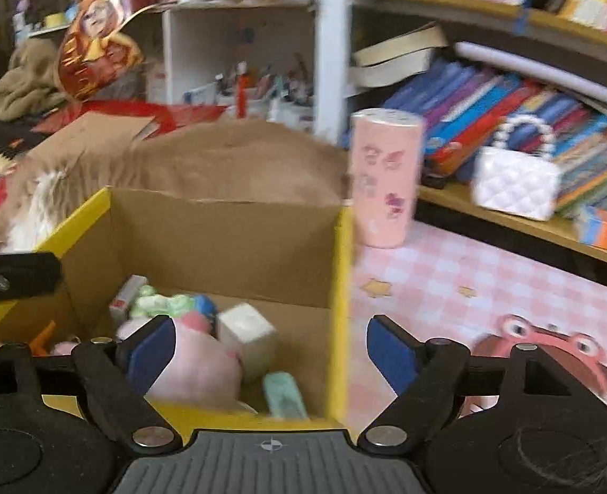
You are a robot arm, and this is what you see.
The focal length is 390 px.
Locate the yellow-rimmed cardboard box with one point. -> <225, 247>
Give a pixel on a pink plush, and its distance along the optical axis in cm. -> <193, 363>, 23.5 centimeters
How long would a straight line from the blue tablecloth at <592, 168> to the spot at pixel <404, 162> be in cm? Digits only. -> Not in the image.
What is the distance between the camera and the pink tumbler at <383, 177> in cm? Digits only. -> 44.3
